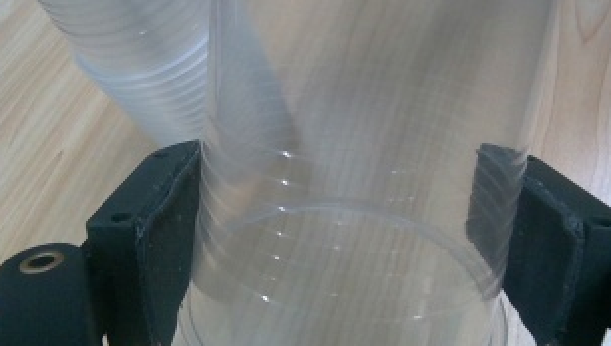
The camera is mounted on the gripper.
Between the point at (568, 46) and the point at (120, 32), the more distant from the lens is the point at (568, 46).
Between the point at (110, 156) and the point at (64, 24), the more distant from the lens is the point at (110, 156).
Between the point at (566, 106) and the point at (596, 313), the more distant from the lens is the point at (566, 106).
